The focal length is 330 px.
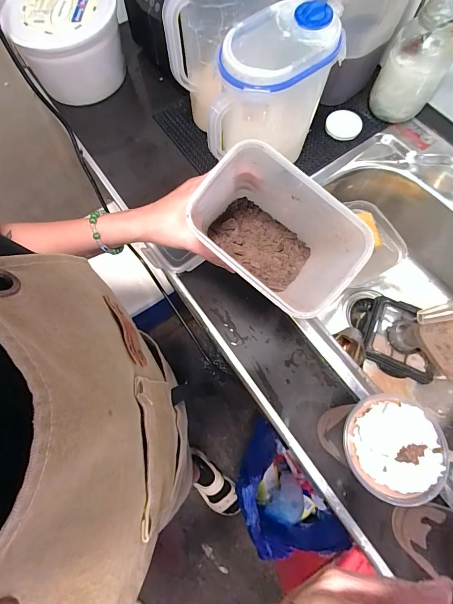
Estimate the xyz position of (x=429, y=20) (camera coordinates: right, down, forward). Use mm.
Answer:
(305, -426, 493)

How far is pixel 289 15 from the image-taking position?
1.311ft

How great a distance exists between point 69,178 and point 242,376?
0.912 meters

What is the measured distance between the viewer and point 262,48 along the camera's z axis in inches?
15.32

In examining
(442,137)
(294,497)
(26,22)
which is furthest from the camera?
(294,497)

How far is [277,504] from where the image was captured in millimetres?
843

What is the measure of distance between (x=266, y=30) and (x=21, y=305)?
0.436 meters

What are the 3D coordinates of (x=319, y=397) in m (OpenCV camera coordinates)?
(0.128, 0.131, 0.499)

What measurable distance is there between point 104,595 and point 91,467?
0.242 feet

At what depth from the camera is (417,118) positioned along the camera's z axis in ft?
2.079

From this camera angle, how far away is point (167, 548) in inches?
47.69

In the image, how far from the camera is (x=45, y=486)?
158 mm

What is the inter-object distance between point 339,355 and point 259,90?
37.7cm

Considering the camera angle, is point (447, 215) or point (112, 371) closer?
point (112, 371)

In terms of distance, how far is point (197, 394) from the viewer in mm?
1336

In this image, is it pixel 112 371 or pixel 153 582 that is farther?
pixel 153 582

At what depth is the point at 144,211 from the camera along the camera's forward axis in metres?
0.358

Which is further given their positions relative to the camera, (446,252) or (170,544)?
(170,544)

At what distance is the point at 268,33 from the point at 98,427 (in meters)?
0.472

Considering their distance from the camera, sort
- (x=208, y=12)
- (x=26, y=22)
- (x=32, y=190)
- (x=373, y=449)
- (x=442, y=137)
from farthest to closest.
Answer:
1. (x=32, y=190)
2. (x=442, y=137)
3. (x=26, y=22)
4. (x=208, y=12)
5. (x=373, y=449)

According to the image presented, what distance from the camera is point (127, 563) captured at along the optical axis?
0.224 meters

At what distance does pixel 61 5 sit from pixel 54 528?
2.519 feet

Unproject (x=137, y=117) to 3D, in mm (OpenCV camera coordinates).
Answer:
(-191, -392, 662)
